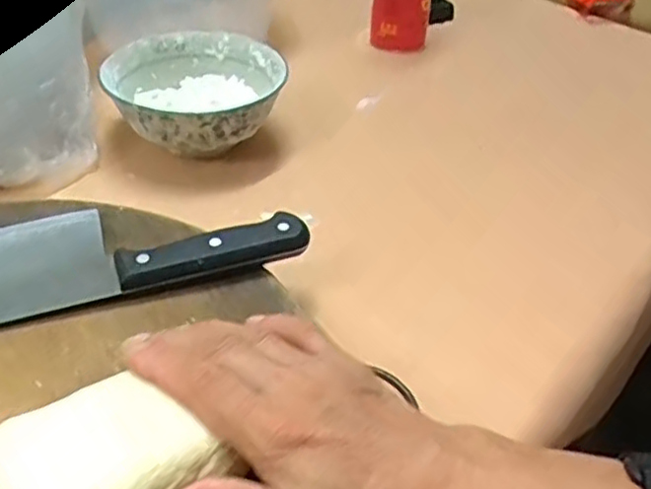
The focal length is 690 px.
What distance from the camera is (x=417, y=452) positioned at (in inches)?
10.71

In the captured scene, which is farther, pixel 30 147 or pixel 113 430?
pixel 30 147

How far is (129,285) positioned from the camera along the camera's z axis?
14.87 inches

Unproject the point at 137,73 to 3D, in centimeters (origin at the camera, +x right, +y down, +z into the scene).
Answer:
(-16.2, -14.8, 59.3)

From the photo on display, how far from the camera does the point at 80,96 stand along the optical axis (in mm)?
564

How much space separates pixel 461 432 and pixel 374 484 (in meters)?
0.049

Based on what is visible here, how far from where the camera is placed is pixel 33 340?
35.4 centimetres

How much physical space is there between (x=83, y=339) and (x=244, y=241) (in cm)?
10.2

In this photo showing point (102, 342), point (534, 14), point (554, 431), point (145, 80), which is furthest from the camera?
point (534, 14)

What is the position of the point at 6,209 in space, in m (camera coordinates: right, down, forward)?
(-0.203, -0.022, 0.438)

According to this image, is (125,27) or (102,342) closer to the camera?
(102,342)

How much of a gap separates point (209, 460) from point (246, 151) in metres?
0.343

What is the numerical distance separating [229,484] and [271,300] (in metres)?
0.148

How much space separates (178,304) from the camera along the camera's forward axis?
1.257ft

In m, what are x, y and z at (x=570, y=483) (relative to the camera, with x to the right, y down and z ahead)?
(0.097, 0.095, 0.273)

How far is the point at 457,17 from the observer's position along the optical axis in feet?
2.770

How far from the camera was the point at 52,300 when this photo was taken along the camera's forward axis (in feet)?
1.224

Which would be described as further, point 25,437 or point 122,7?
point 122,7

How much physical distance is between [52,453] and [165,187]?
31.1 centimetres

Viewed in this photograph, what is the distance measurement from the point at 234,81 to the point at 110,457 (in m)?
0.420

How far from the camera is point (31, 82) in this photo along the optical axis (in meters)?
0.519

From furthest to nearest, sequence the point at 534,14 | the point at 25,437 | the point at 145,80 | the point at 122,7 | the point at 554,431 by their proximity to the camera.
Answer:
the point at 534,14, the point at 122,7, the point at 145,80, the point at 554,431, the point at 25,437

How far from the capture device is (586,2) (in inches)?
34.20
